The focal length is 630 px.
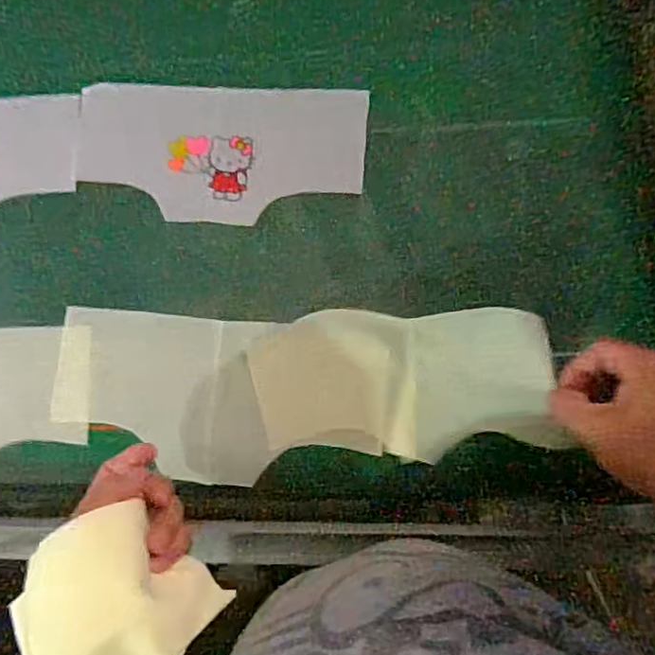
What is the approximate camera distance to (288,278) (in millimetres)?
590

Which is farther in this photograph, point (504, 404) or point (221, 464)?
point (221, 464)

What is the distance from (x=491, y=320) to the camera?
0.51m

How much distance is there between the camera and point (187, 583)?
1.411ft

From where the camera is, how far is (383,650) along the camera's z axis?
334 millimetres

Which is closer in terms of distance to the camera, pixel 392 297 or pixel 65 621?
pixel 65 621

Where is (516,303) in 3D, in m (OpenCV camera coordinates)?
(0.149, -0.018, 0.512)

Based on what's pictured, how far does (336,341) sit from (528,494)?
0.664 ft

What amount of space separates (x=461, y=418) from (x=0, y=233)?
48.3 centimetres

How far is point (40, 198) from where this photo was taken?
62.1 centimetres

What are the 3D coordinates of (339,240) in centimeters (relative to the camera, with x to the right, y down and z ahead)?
(1.0, -7.9, 59.0)

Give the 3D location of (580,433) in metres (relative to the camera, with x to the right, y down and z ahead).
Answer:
(0.183, 0.078, 0.463)

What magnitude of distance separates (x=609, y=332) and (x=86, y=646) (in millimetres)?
411

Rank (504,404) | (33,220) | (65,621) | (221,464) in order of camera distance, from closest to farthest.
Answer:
(65,621) < (504,404) < (221,464) < (33,220)

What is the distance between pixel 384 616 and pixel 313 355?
0.26 meters

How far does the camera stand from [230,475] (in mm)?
557

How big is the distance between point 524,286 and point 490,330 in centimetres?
4.3

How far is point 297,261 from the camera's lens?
23.31 inches

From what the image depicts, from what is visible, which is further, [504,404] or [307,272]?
[307,272]

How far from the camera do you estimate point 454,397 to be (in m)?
0.53

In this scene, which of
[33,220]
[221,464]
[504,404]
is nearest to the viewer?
[504,404]

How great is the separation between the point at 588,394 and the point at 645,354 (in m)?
0.05

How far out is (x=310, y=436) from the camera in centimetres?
56.3
